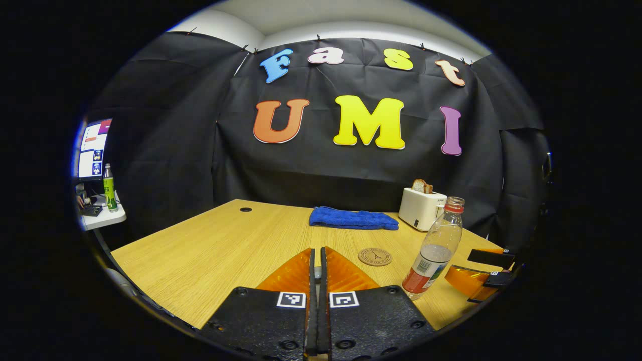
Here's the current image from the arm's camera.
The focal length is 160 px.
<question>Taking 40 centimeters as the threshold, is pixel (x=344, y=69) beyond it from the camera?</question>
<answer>yes</answer>
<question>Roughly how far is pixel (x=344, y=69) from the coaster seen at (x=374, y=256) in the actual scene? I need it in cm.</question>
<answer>99.7</answer>
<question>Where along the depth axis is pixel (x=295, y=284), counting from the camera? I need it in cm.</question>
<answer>8.5</answer>
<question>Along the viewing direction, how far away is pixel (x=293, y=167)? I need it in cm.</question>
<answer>75.0</answer>
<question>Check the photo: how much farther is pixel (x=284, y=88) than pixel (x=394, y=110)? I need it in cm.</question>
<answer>13.6</answer>
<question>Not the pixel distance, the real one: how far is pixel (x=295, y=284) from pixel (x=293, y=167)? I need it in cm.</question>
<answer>69.2</answer>
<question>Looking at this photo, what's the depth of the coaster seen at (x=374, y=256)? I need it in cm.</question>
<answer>34.5</answer>
